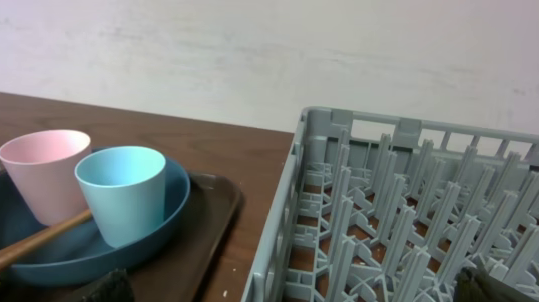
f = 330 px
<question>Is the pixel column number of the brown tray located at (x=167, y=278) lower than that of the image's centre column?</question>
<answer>yes</answer>
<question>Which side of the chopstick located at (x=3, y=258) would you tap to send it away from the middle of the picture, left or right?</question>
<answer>right</answer>
